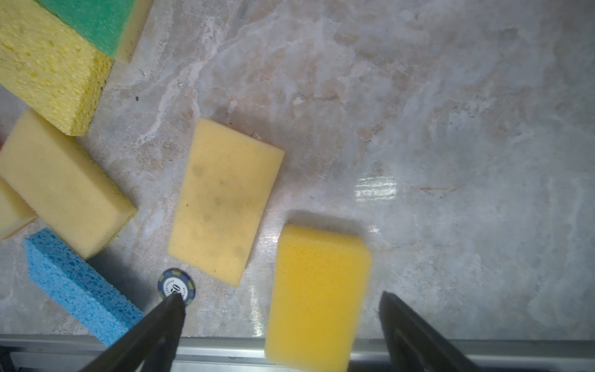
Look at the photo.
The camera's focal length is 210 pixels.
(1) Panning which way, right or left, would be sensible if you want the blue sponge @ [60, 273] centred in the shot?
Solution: left
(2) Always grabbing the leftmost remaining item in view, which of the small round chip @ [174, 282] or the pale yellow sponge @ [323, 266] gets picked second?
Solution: the pale yellow sponge
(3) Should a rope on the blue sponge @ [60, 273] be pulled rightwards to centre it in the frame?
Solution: yes
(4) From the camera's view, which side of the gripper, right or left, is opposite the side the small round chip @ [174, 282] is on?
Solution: right
